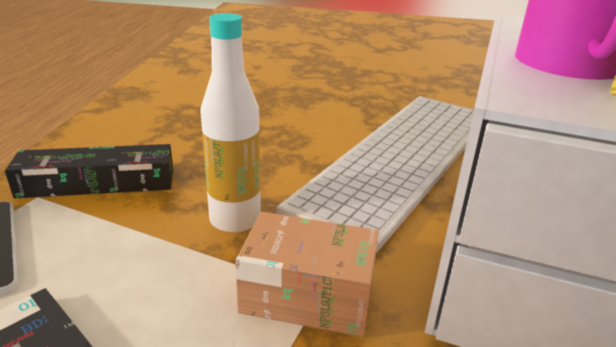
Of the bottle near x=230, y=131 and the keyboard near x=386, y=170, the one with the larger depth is the keyboard.
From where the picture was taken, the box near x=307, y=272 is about 0.41 metres away.
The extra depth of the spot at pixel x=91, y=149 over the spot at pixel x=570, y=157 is 0.32 metres.
